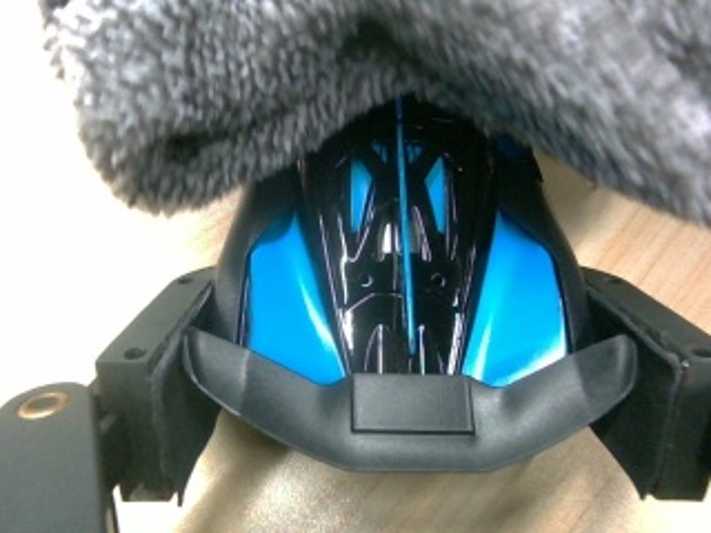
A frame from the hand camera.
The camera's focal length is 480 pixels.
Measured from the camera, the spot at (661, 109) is 6.2 centimetres away.
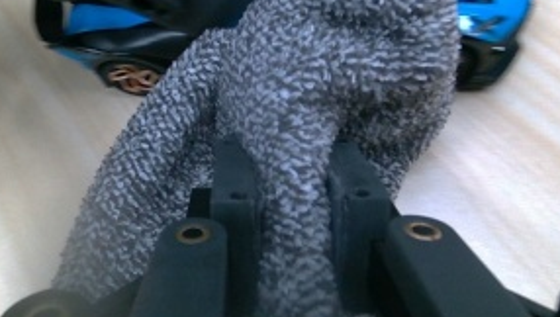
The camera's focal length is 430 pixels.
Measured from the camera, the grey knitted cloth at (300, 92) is 7.6 centimetres away.
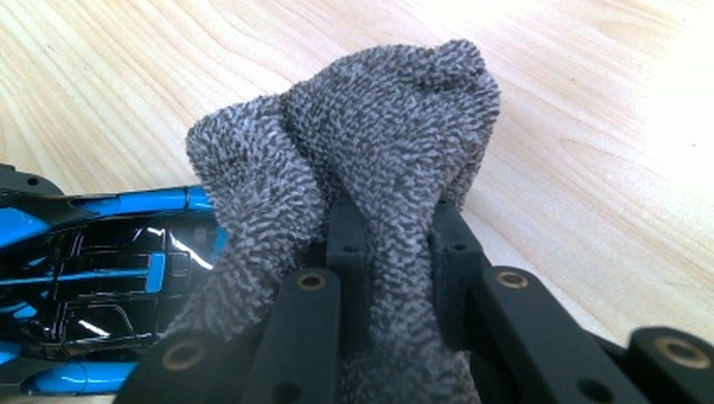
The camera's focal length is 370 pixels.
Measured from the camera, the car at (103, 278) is 10.3 centimetres away.
